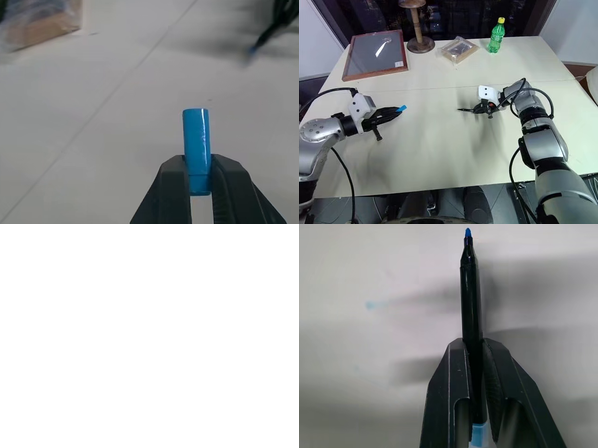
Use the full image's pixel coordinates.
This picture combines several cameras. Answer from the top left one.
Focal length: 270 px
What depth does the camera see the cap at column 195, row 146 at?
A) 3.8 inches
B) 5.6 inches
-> A)
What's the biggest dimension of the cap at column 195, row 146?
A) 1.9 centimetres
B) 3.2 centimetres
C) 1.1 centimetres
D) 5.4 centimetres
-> B)
